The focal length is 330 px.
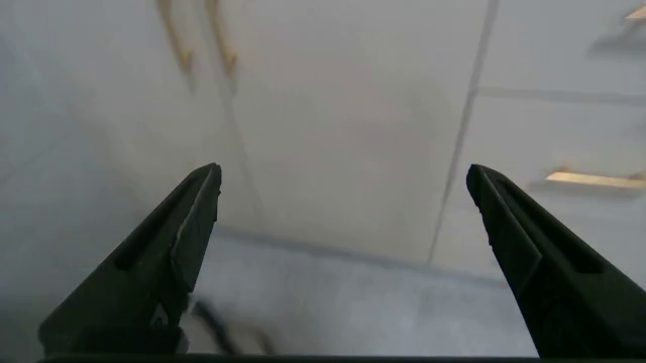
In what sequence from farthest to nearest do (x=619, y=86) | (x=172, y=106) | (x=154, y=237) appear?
(x=172, y=106) → (x=619, y=86) → (x=154, y=237)

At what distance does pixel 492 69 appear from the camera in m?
0.42

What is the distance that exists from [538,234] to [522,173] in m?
0.49

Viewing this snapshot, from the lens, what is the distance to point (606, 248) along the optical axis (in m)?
0.58

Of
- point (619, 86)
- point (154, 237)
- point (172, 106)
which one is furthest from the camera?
point (172, 106)

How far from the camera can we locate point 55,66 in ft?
2.04

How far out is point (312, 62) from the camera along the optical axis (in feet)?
1.56

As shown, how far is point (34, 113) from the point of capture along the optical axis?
67.8 centimetres

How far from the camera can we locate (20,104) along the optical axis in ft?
2.14

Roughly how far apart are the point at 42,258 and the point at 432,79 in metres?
0.89

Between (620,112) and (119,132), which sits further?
(119,132)

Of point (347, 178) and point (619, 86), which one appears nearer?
point (619, 86)

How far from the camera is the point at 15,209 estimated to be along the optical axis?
0.67m

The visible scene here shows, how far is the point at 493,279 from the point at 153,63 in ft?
2.75

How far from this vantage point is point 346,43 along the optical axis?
0.44 m

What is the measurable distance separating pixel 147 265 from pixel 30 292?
36.13 inches

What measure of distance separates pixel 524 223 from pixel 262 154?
22.79 inches

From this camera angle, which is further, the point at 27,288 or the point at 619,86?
the point at 27,288

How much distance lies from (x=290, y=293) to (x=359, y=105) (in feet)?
1.74

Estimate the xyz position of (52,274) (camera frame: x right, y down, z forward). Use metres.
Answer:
(-0.633, 0.219, 0.766)

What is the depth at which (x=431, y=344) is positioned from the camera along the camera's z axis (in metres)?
0.71

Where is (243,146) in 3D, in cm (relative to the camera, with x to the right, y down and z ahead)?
(-15.5, -6.7, 64.5)

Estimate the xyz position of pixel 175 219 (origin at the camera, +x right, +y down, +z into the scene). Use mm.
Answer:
(-44, 11, 97)
